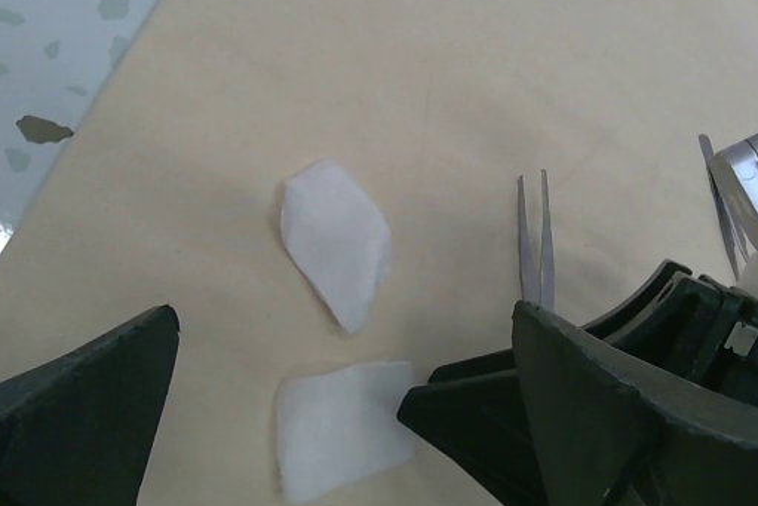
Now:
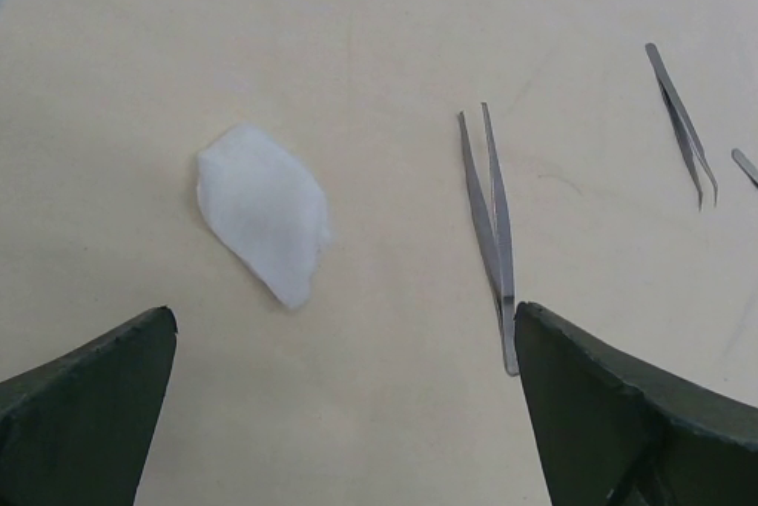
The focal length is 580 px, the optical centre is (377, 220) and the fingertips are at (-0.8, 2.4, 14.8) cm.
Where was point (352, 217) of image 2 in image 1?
[411, 257]
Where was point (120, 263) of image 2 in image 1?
[205, 269]
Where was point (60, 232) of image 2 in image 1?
[158, 234]
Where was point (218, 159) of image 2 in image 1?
[302, 188]
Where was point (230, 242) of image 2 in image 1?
[302, 264]
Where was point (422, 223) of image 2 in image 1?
[473, 271]
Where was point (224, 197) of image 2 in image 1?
[302, 223]
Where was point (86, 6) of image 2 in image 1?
[209, 42]
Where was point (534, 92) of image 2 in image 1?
[590, 166]
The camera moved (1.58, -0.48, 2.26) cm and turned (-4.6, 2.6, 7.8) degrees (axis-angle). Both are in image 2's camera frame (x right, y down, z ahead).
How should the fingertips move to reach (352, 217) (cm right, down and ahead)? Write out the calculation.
Match in image 1: (411, 257)
Lens distortion: small
Corrected for the turn = (411, 257) rotated by (4.6, -2.6, -7.8) degrees = (386, 207)
Shift in x = 386 − 352 = 34 px
Pixels from centre = 386 − 377 = 9 px
Depth = (focal length × move right − pixels from centre × move ahead) / shift = (580 × 1.58 − 9 × 2.26) / 34 = (916.4 − 20.34) / 34 = 896.06 / 34 = 26.4 cm
Right of the camera = (x − centre x) × depth / focal length = (352 − 377) × 26.4 / 580 = -1.1 cm
Down from the camera = (y − centre y) × depth / focal length = (217 − 220) × 26.4 / 580 = -0.1 cm
Offset = (right, down, depth) − fingertips = (-1.1, -0.1, 26.4) − (-0.8, 2.4, 14.8) = (-0.3, -2.5, 11.6) cm
Between the fingers? no
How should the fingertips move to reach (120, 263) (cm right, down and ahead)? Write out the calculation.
Match in image 1: (205, 269)
Lens distortion: small
Corrected for the turn = (205, 269) rotated by (4.6, -2.6, -7.8) degrees = (182, 248)
Shift in x = 182 − 120 = 62 px
Pixels from centre = 182 − 377 = -195 px
Depth = (focal length × move right − pixels from centre × move ahead) / shift = (580 × 1.58 − (-195) × 2.26) / 62 = (916.4 − (-440.7)) / 62 = 1357.1 / 62 = 21.9 cm
Right of the camera = (x − centre x) × depth / focal length = (120 − 377) × 21.9 / 580 = -9.7 cm
Down from the camera = (y − centre y) × depth / focal length = (263 − 220) × 21.9 / 580 = 1.6 cm
Offset = (right, down, depth) − fingertips = (-9.7, 1.6, 21.9) − (-0.8, 2.4, 14.8) = (-8.9, -0.8, 7.1) cm
Between the fingers? no
